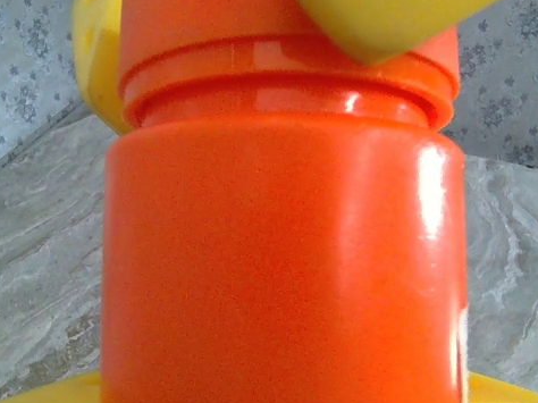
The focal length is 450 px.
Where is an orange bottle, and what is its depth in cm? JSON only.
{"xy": [279, 286], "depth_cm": 4.8}
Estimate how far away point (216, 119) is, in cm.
5.0
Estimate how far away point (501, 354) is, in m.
0.385
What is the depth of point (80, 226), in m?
0.472
